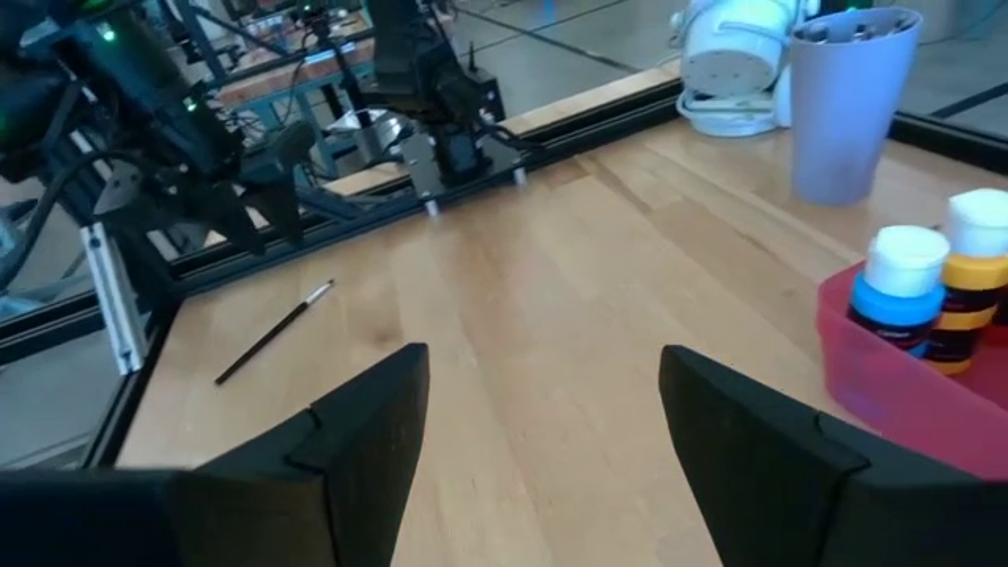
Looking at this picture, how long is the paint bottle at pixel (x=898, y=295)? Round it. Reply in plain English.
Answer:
Maybe 5 cm.
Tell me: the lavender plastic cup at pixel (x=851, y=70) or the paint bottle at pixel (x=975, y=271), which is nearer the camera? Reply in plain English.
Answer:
The paint bottle is closer to the camera.
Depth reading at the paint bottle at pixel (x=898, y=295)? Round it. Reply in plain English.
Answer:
I'd say 23 cm.
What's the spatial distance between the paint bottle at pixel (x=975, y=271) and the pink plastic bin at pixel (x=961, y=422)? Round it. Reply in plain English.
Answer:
approx 7 cm
